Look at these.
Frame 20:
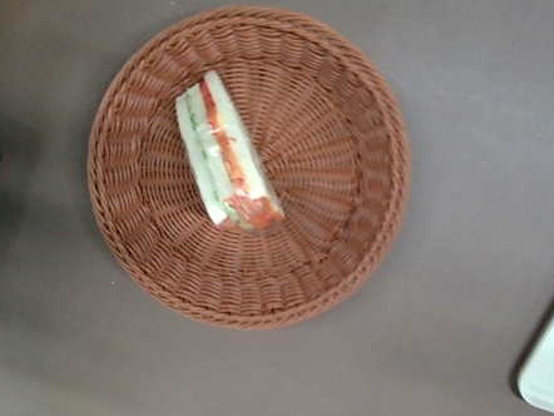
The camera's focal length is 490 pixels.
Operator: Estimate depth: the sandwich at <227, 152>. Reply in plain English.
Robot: The sandwich at <227, 152> sits 39.3 centimeters from the camera.
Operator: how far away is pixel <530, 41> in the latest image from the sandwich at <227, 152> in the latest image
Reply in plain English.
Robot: As the crow flies, the sandwich at <227, 152> in the latest image to pixel <530, 41> in the latest image is 31.3 centimeters.
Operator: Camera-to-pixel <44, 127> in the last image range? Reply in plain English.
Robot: The camera sees pixel <44, 127> in the last image at a depth of 48.5 centimeters.
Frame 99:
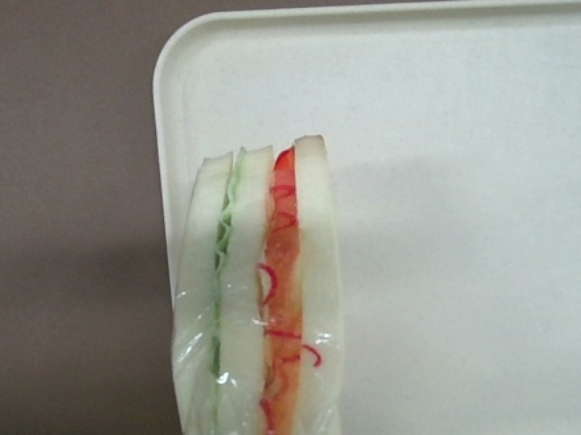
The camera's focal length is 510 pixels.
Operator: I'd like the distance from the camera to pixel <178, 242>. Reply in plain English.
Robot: From the viewpoint of this photo, pixel <178, 242> is 26.2 centimeters away.
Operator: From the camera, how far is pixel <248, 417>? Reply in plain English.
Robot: From the lens, pixel <248, 417> is about 12.7 centimeters away.
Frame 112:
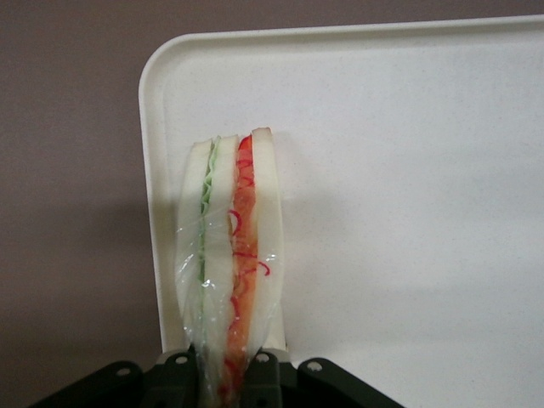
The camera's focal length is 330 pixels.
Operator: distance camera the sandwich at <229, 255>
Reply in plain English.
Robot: The depth of the sandwich at <229, 255> is 14.9 centimeters.
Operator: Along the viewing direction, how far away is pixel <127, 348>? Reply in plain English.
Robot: The z-distance from the camera to pixel <127, 348> is 22.8 centimeters.
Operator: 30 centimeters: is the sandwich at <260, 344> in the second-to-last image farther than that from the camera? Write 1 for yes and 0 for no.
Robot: 0
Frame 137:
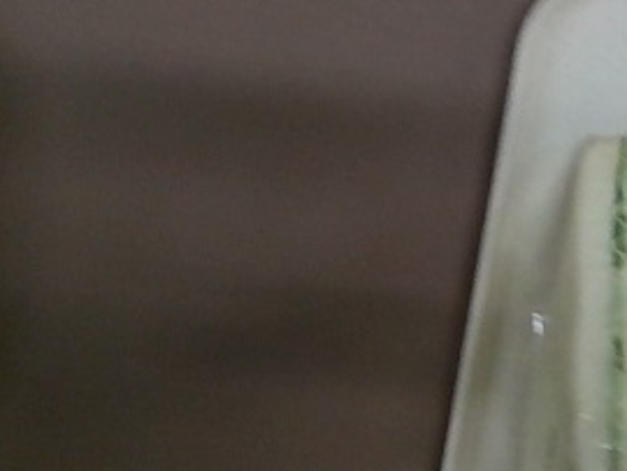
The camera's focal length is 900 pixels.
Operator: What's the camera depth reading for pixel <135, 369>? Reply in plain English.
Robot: The depth of pixel <135, 369> is 36.8 centimeters.
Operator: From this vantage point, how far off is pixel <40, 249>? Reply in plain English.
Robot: Pixel <40, 249> lies at roughly 36.4 centimeters from the camera.
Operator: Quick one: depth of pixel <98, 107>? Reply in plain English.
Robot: Looking through the camera, pixel <98, 107> is about 34.6 centimeters away.
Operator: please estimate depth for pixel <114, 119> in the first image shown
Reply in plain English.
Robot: The z-distance from the camera to pixel <114, 119> in the first image shown is 43.7 centimeters.
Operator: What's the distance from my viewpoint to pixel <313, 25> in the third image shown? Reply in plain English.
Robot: The z-distance from the camera to pixel <313, 25> in the third image shown is 19.6 centimeters.
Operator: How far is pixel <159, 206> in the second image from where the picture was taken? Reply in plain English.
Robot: Measured from the camera, pixel <159, 206> in the second image is 26.9 centimeters away.
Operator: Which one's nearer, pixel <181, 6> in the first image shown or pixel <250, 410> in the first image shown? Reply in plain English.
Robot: Of the two, pixel <181, 6> in the first image shown and pixel <250, 410> in the first image shown, the one nearest the camera is pixel <181, 6> in the first image shown.
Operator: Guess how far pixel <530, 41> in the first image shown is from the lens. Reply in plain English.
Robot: Pixel <530, 41> in the first image shown has a depth from the camera of 48.1 centimeters.
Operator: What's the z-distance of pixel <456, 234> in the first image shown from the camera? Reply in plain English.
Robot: From where the picture was taken, pixel <456, 234> in the first image shown is about 51.8 centimeters away.
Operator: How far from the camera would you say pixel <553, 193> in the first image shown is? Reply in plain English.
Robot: Pixel <553, 193> in the first image shown has a depth from the camera of 51.2 centimeters.
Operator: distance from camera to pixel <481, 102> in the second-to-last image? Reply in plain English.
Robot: Relative to the camera, pixel <481, 102> in the second-to-last image sits at a depth of 19.7 centimeters.
